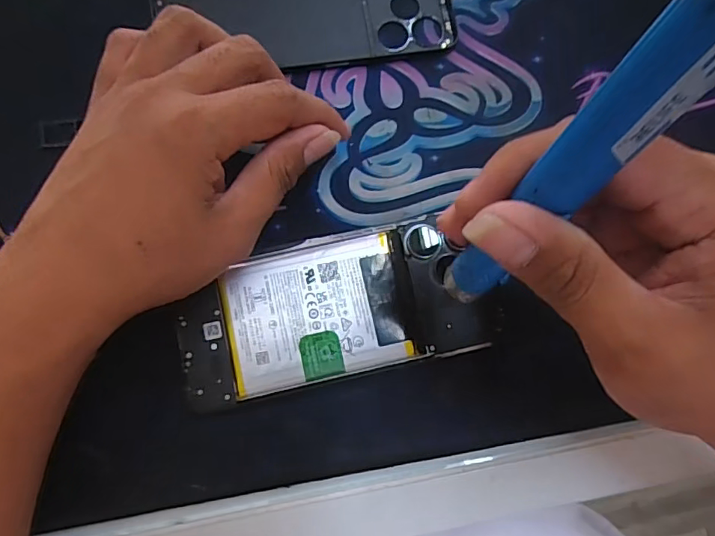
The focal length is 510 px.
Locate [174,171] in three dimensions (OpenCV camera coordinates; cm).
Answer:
(-6.8, -3.6, 19.1)

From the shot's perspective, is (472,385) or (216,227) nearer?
(216,227)

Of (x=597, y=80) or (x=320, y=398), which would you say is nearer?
(x=320, y=398)

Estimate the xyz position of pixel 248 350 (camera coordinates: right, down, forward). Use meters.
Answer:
(-0.053, 0.040, 0.251)

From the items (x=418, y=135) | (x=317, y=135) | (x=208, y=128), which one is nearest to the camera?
(x=208, y=128)

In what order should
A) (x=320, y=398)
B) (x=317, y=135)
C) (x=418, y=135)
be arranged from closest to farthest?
(x=317, y=135)
(x=320, y=398)
(x=418, y=135)

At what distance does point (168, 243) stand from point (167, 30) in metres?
0.089

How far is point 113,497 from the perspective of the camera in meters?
0.247

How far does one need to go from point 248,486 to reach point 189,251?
12.1cm

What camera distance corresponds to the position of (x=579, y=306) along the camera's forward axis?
0.154 meters

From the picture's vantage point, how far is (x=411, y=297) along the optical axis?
0.864 feet

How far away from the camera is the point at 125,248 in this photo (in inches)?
7.59

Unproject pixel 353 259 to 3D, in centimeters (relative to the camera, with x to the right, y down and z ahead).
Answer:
(-0.2, -0.4, 26.2)

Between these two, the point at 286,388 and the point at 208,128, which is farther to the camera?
the point at 286,388

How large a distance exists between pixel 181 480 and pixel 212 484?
15mm

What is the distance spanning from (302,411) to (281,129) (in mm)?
136

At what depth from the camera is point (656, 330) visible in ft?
0.494

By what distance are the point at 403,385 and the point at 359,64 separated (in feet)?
0.582

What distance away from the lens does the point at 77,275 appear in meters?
0.192

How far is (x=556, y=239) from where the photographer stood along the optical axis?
0.150 meters

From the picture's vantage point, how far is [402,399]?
0.259 metres

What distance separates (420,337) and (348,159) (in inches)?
4.06

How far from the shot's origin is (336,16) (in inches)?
11.63
